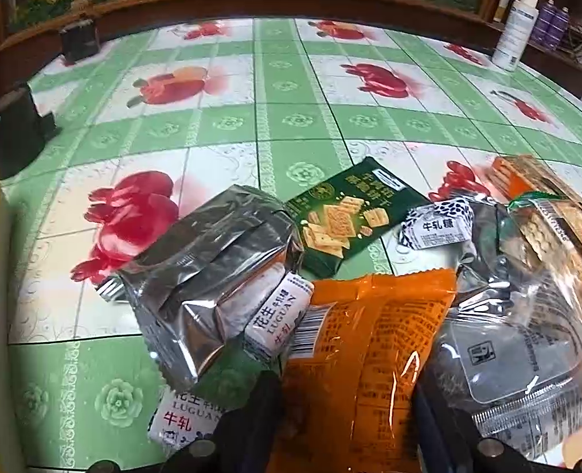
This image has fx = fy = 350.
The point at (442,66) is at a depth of 52.0 centimetres.
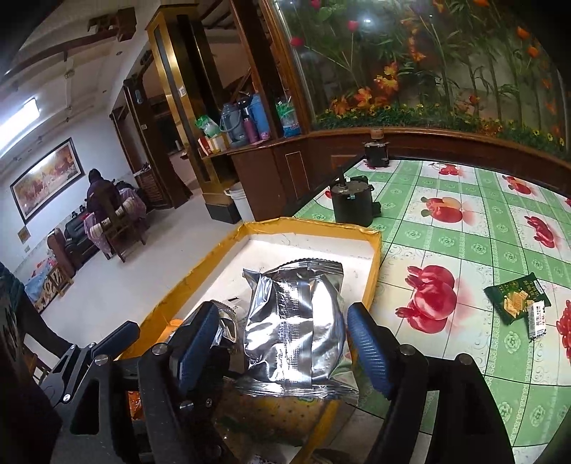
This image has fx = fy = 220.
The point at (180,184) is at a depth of 342.4 centimetres.
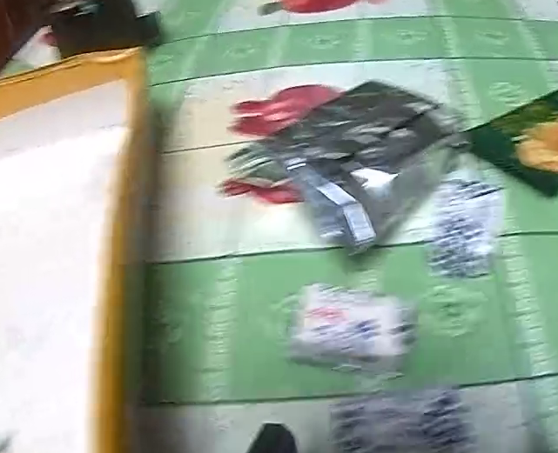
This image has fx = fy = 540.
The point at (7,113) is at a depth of 24.9 centimetres.
